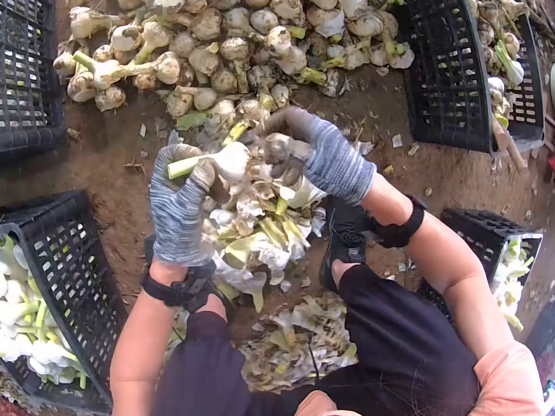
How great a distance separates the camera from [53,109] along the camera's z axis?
0.369 metres

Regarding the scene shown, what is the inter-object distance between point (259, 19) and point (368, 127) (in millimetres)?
304

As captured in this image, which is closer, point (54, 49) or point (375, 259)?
point (54, 49)

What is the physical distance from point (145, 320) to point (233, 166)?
208 millimetres

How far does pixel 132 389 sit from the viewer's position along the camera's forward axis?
25.6 cm

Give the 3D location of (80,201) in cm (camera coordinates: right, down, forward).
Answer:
(-37.4, -0.7, 42.8)

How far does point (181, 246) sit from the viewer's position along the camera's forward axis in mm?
275

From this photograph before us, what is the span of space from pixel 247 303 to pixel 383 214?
417mm

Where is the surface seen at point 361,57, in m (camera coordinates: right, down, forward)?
(0.167, -0.272, 0.440)

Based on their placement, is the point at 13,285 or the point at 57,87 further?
the point at 57,87

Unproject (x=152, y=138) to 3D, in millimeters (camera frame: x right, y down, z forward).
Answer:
(-224, -126, 448)

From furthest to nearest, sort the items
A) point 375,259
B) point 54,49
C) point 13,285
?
point 375,259, point 54,49, point 13,285

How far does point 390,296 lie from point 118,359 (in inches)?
14.57

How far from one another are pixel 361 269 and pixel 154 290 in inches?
12.88

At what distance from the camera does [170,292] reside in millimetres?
297

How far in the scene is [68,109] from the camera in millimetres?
396

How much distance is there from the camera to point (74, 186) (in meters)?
0.445

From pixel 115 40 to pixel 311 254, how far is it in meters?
0.561

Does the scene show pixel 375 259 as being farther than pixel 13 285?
Yes

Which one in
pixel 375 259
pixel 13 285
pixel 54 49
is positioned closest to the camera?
pixel 13 285

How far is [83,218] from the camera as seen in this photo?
435 millimetres

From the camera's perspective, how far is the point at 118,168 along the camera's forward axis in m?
0.453

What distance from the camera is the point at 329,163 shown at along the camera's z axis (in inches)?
10.32
